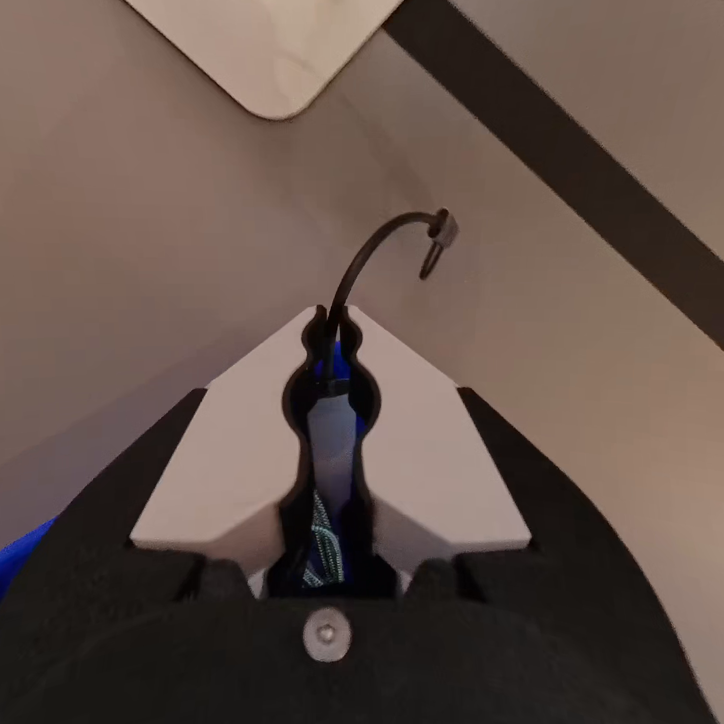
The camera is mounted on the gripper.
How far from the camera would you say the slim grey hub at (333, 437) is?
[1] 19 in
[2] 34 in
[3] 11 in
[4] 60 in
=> [3] 11 in
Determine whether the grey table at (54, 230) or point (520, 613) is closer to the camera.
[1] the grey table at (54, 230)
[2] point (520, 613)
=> [2] point (520, 613)
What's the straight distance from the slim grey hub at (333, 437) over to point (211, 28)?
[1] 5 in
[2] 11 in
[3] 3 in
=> [2] 11 in
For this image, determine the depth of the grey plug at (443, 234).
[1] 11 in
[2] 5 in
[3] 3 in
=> [1] 11 in
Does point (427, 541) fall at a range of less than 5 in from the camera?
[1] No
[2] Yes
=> [2] Yes
